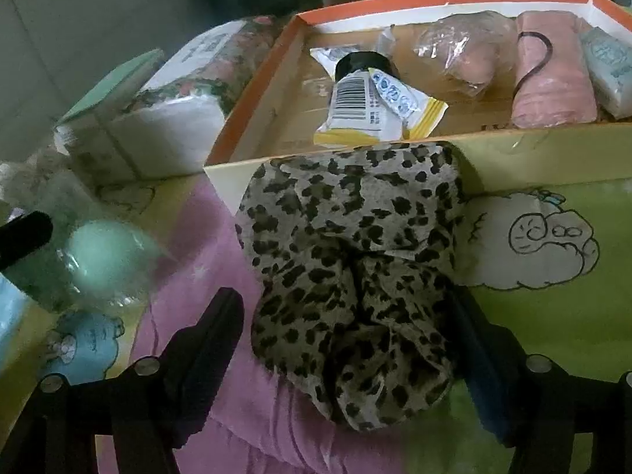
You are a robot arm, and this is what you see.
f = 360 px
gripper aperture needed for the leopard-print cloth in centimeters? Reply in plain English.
About 6.3 cm.
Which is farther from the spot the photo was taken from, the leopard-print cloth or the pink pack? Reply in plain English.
Looks like the pink pack.
